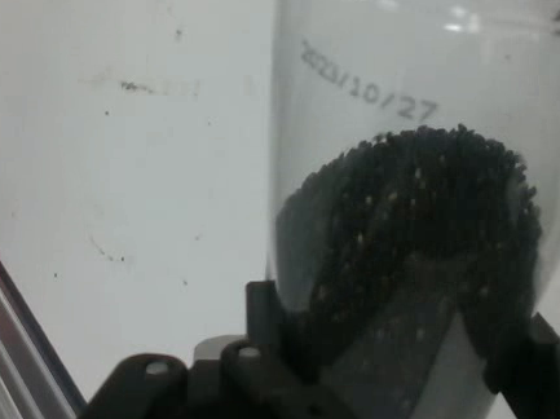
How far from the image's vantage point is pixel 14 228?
0.635 m

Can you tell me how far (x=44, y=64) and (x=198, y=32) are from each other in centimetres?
19.1

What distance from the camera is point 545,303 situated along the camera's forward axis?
1.004 ft

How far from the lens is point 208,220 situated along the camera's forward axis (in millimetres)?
453

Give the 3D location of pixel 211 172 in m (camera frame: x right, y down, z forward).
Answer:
(-0.040, -0.021, 0.451)

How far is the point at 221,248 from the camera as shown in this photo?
446 millimetres

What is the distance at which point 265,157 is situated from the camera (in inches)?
16.31

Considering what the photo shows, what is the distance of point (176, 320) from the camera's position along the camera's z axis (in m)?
0.478

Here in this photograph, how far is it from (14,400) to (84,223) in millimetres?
258

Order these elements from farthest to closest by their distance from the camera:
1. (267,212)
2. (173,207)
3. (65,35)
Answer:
(65,35), (173,207), (267,212)

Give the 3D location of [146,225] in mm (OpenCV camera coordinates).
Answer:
(-85, 10, 499)

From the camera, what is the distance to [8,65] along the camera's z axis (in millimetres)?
637

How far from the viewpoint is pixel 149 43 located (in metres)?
0.493

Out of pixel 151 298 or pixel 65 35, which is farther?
pixel 65 35

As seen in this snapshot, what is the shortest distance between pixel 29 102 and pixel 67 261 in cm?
13.7

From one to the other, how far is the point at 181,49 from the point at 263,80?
7.8cm

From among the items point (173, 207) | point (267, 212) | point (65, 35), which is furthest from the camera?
point (65, 35)

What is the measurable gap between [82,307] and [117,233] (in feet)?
0.238

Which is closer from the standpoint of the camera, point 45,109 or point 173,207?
point 173,207

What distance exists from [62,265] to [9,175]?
11.2 cm

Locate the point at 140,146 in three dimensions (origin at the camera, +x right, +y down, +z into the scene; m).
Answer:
(-0.090, -0.041, 0.502)

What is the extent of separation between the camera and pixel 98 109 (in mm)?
538

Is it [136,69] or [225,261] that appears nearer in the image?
[225,261]
